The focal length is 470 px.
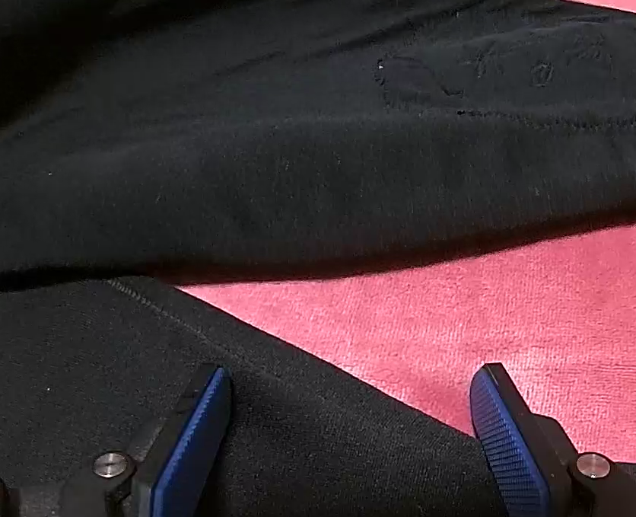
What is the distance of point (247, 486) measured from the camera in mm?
99

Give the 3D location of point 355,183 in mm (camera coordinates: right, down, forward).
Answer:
(12, -23, 144)

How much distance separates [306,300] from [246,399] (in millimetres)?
39

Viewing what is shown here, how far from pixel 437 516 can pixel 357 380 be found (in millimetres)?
40

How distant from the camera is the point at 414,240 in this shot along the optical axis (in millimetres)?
141

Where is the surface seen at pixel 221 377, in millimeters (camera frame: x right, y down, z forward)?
(-23, 28, 109)

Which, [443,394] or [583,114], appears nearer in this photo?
[443,394]

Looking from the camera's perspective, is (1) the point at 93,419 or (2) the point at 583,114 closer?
(1) the point at 93,419

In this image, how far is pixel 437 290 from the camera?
0.133 meters

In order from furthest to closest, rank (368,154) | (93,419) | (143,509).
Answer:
1. (368,154)
2. (93,419)
3. (143,509)

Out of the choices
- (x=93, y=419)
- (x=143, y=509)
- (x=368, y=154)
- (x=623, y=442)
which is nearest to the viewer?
(x=143, y=509)

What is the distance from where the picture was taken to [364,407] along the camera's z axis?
108mm

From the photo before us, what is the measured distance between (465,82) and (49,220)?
0.576 feet

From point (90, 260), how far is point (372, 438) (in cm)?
11.6

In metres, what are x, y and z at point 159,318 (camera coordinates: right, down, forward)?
(-0.049, 0.019, 0.139)

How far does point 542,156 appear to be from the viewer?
0.140 m

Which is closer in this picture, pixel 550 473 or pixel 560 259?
pixel 550 473

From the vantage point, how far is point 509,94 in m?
0.167

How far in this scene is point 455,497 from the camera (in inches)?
3.54

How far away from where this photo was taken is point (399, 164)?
0.144 meters

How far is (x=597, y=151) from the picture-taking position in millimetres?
138

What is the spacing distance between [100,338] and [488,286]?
0.121 meters

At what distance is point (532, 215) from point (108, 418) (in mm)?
141
